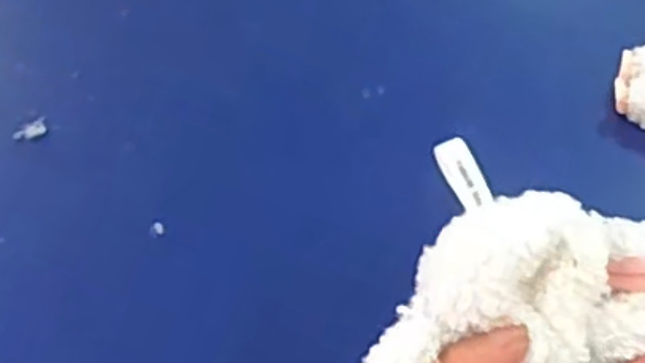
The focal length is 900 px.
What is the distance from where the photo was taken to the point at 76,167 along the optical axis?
59.4 cm

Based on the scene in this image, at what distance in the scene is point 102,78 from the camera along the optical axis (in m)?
0.639

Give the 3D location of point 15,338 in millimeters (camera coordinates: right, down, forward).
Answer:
(-171, 89, 512)

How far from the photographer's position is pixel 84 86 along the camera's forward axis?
64.0 cm

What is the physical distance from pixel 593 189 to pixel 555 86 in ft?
0.319

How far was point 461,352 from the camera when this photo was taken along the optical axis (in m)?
0.333

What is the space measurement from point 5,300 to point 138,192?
10.0cm

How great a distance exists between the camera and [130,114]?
60.7cm

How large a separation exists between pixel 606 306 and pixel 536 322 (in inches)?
1.31

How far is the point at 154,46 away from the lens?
647 millimetres

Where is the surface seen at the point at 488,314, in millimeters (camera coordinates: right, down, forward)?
(63, 50, 330)

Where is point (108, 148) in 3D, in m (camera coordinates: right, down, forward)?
(-0.137, -0.020, 0.596)

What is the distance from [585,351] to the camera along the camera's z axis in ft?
1.111

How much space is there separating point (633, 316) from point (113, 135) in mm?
376

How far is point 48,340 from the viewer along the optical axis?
0.508 meters

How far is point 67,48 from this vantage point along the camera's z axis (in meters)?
0.669

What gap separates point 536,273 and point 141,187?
0.991 feet

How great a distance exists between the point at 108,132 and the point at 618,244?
366 millimetres
